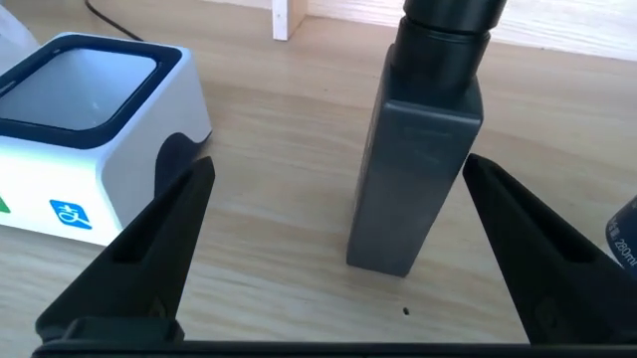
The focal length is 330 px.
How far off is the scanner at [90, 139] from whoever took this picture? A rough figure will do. The depth is 146 mm.
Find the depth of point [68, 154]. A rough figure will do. It's about 140 mm away.
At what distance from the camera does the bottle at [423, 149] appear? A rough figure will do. Its depth is about 111 mm.
